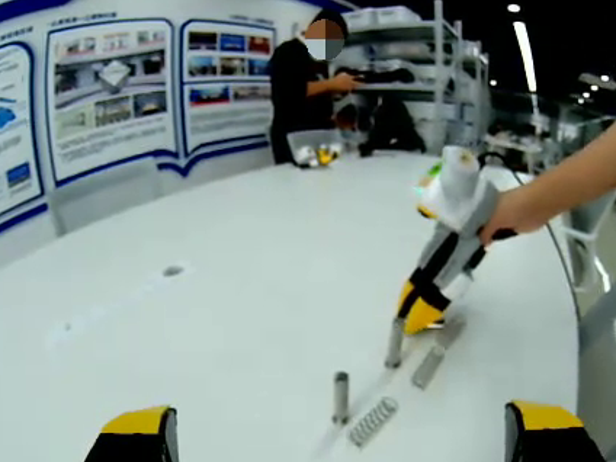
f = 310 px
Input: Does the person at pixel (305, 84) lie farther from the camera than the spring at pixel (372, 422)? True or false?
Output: true
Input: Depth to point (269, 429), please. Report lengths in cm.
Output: roughly 22.5 centimeters
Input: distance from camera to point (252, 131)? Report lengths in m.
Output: roughly 2.633 meters
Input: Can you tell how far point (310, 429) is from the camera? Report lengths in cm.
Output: roughly 22.5 centimeters
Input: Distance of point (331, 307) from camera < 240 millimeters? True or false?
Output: false
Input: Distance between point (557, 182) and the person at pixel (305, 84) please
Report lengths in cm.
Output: roughly 150.6 centimeters
